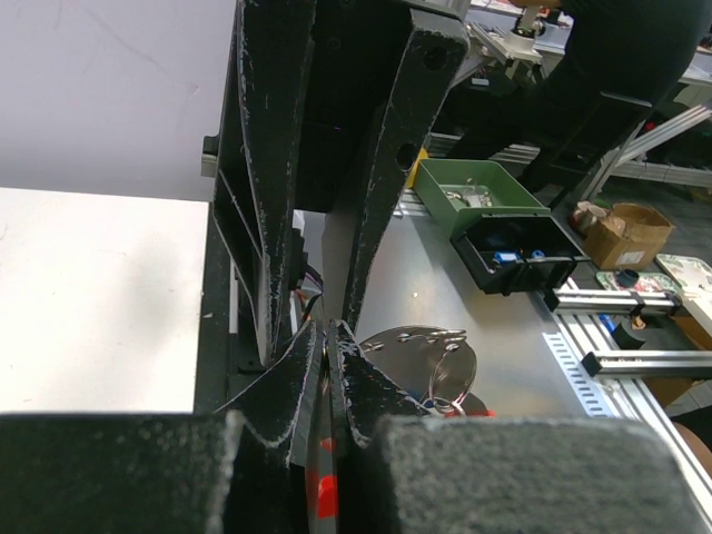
<question>Depth-wise, which is further back, the spot at pixel 573,134 or the spot at pixel 480,306?</question>
<answer>the spot at pixel 573,134</answer>
<question>Looking at this photo, what's the depth of the spot at pixel 525,176?</question>
<answer>The camera is 204.2 cm from the spot at pixel 525,176.</answer>
<question>Check which of the spot at pixel 670,255 and the spot at pixel 28,508 is farther from the camera.</question>
<answer>I'd go with the spot at pixel 670,255.</answer>
<question>Along the viewing direction, how far away is the spot at pixel 348,270?</question>
<answer>It's about 17.2 cm away.</answer>
